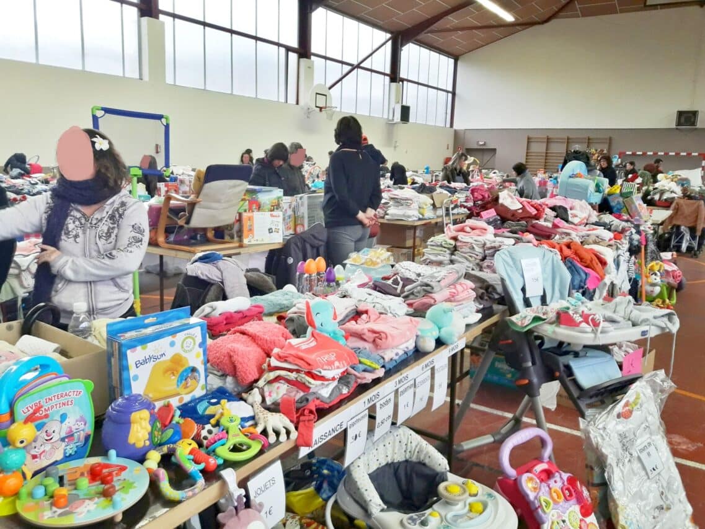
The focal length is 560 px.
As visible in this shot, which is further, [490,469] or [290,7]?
[290,7]

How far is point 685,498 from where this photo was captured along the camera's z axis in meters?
1.96

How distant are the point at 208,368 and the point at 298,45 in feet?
43.8

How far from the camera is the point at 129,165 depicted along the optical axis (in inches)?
193

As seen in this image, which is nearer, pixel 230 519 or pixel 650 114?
pixel 230 519

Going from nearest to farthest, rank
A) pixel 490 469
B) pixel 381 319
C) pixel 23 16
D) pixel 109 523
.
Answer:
pixel 109 523 < pixel 381 319 < pixel 490 469 < pixel 23 16

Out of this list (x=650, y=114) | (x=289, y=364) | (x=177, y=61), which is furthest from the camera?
(x=650, y=114)

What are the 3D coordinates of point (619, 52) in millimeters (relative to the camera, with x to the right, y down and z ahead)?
(8406, -6670, 17656)

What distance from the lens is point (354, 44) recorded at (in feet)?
50.9

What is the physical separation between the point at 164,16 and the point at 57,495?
37.1ft

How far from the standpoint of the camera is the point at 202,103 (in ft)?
37.5

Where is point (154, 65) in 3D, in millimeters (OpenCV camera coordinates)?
(-3645, -3668, 10344)

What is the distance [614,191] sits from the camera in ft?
20.0

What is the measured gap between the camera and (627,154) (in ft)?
59.3

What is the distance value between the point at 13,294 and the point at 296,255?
1624 mm

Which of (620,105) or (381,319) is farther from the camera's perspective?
(620,105)

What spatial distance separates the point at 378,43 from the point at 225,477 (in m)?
16.7

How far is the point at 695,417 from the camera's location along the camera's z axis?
328 centimetres

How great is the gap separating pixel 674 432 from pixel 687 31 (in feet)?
57.7

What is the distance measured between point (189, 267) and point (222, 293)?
18cm

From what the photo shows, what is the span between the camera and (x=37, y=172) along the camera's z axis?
7.25 metres

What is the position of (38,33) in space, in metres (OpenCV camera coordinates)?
(-4.90, -3.60, 8.76)

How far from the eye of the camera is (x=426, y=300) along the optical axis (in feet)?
7.14
